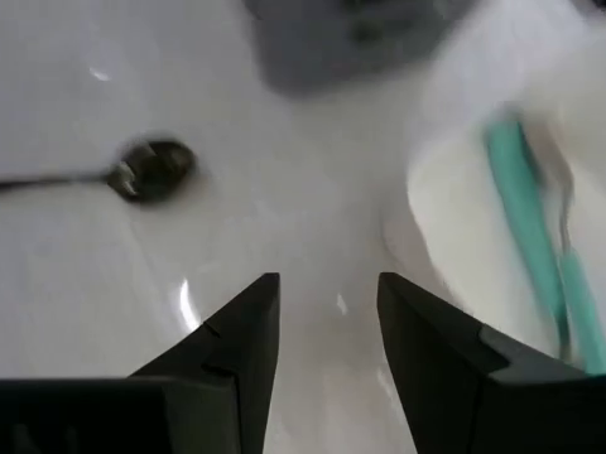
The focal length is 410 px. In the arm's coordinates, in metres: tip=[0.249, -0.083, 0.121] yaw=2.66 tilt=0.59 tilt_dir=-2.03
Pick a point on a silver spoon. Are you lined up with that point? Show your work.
Silver spoon: pixel (152, 170)
Where the gripper would land: (321, 309)
Gap right in the picture ≈ -0.094 m
Gap up in the picture ≈ 0.074 m
Picture right, in the arm's axes = (cos(yaw), sin(yaw)) = (cos(2.66), sin(2.66)) = (-0.886, 0.463)
Picture up, in the arm's axes = (-sin(yaw), cos(yaw)) = (-0.463, -0.886)
Move = gap right × picture right + gap up × picture up = -0.094 × (-0.886, 0.463) + 0.074 × (-0.463, -0.886) = (0.049, -0.109) m
Target = tip + move = (0.249, -0.083) + (0.049, -0.109) = (0.298, -0.192) m
Length of the move = √(0.049² + (-0.109)²) = 0.120 m
Lined up (within 0.02 m)? 0.120 ≥ 0.02, so no
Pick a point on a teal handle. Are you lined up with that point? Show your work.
Teal handle: pixel (508, 149)
Where the gripper would land: (321, 309)
Gap right in the picture ≈ 0.108 m
Gap up in the picture ≈ 0.090 m
Picture right, in the arm's axes = (cos(yaw), sin(yaw)) = (cos(2.66), sin(2.66)) = (-0.886, 0.463)
Picture up, in the arm's axes = (-sin(yaw), cos(yaw)) = (-0.463, -0.886)
Move = gap right × picture right + gap up × picture up = 0.108 × (-0.886, 0.463) + 0.090 × (-0.463, -0.886) = (-0.137, -0.030) m
Target = tip + move = (0.249, -0.083) + (-0.137, -0.030) = (0.112, -0.113) m
Length of the move = √((-0.137)² + (-0.030)²) = 0.140 m
Lined up (within 0.02 m)? 0.140 ≥ 0.02, so no
